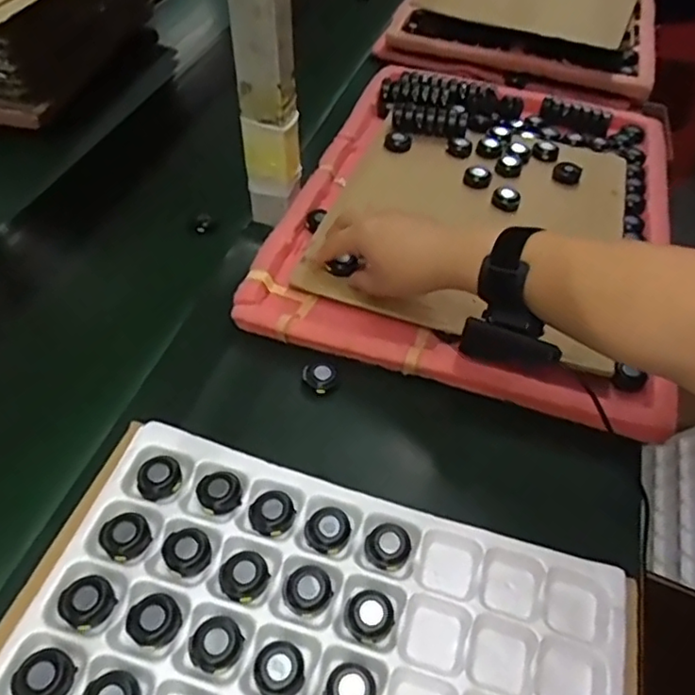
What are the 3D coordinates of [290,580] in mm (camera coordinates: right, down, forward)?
(-36, 150, 405)

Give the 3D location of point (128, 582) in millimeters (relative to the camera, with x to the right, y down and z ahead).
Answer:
(-137, 147, 398)

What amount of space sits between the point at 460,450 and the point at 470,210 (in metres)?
0.281

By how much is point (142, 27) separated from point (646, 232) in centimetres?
81.0

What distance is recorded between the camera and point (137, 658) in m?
0.371

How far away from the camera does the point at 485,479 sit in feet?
1.627

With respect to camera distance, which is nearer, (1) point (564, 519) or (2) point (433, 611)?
(2) point (433, 611)

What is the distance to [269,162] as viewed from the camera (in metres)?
0.590

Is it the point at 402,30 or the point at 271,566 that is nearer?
the point at 271,566

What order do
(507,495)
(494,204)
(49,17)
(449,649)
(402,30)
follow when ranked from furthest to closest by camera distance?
(402,30), (49,17), (494,204), (507,495), (449,649)

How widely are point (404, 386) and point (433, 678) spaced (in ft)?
0.738

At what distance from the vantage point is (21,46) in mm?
712

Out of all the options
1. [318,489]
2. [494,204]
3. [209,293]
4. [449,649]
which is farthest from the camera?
[494,204]

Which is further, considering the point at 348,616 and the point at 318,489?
the point at 318,489

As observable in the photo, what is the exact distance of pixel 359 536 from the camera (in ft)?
1.412

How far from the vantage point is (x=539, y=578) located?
16.39 inches

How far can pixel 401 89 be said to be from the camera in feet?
2.624

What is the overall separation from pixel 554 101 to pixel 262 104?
0.437 m

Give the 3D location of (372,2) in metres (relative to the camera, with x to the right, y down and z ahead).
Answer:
(0.054, -0.733, 1.290)

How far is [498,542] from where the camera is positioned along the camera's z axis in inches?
16.64

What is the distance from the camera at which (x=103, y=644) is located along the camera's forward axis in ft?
1.215

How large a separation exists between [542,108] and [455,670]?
68.7cm

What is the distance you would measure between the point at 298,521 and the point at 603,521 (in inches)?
9.27
